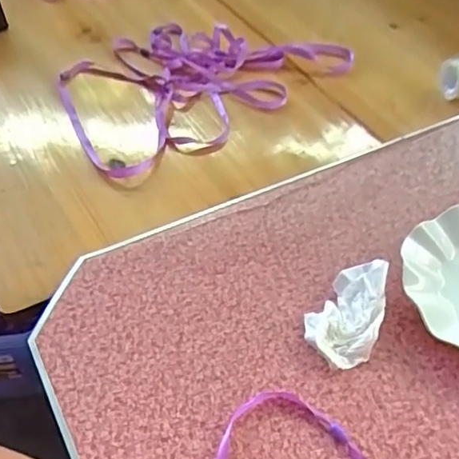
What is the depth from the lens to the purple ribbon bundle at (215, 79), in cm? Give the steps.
Opposite edges: (80, 144), (351, 50)
Actual span parallel to the image plane ≈ 38.4 cm
Apparent span = √((351 - 80)² + (144 - 50)²) = 287 px
Focal length ≈ 540 px
Distance = focal length × actual span / apparent span = 540 × 38.4 / 287 = 72.3 cm
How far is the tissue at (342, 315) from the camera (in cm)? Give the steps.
Opposite edges: (349, 267), (349, 369)
Actual span parallel to the image plane ≈ 8.7 cm
Apparent span = 369 - 267 = 102 px
Distance = focal length × actual span / apparent span = 540 × 8.7 / 102 = 46.1 cm
